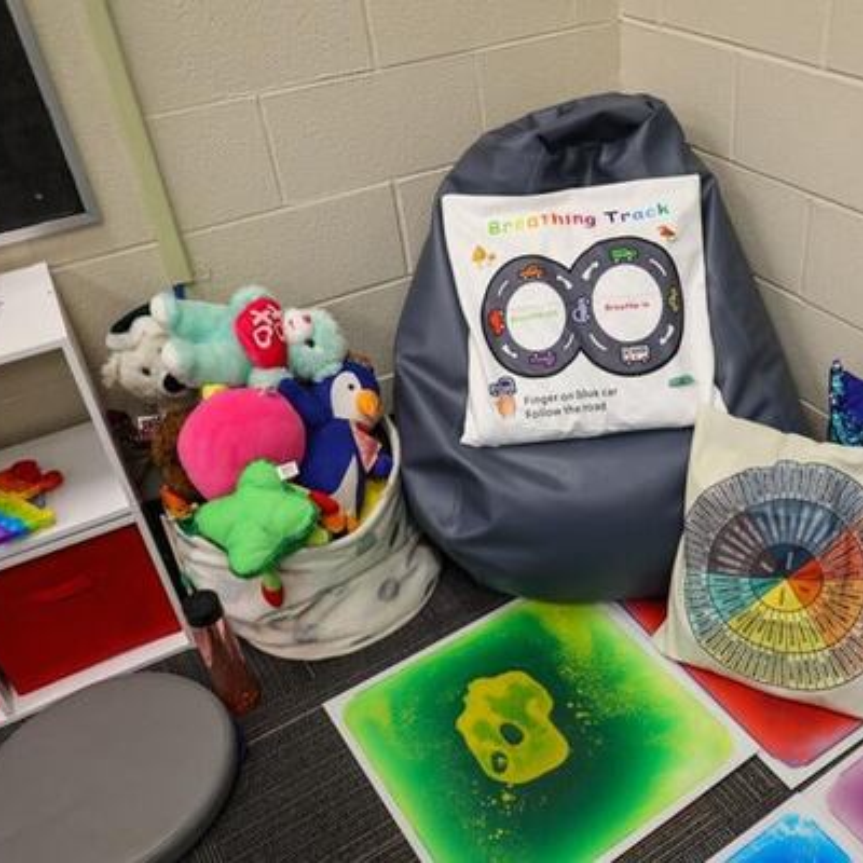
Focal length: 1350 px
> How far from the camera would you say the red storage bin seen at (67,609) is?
Roughly 6.8 feet.
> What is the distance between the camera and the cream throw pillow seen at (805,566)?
Roughly 6.5 feet.
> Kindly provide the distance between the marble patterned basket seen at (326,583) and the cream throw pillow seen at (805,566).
Roughly 2.4 feet.
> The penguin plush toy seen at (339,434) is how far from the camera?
Roughly 7.0 feet.
